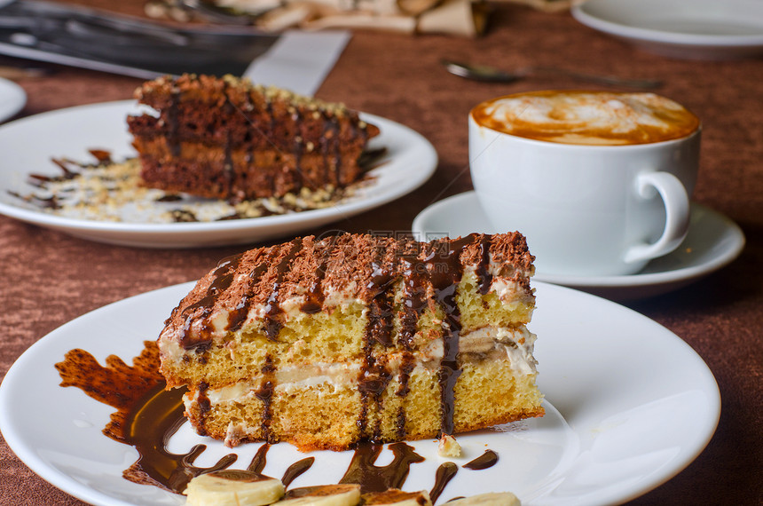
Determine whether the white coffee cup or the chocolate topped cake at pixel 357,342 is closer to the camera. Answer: chocolate topped cake
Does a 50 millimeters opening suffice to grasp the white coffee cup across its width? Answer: Nope
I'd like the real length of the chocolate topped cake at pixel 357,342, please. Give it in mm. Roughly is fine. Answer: 117
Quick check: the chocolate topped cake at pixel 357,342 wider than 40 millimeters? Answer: Yep
